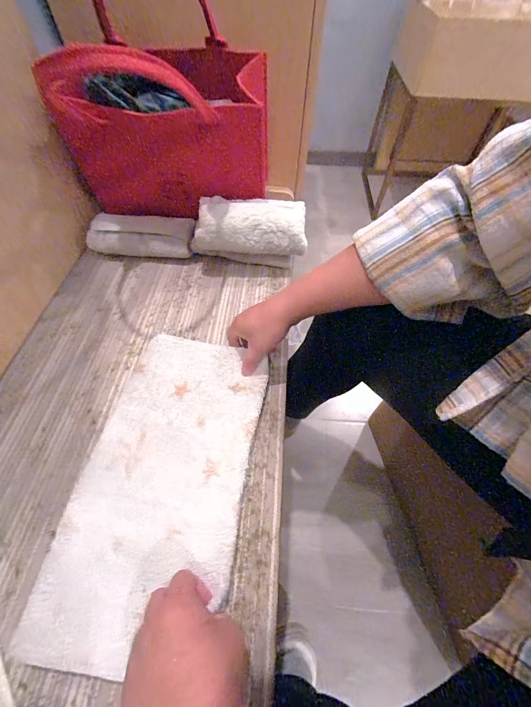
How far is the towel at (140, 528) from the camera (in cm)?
33.0
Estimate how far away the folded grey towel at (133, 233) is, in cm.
53.2
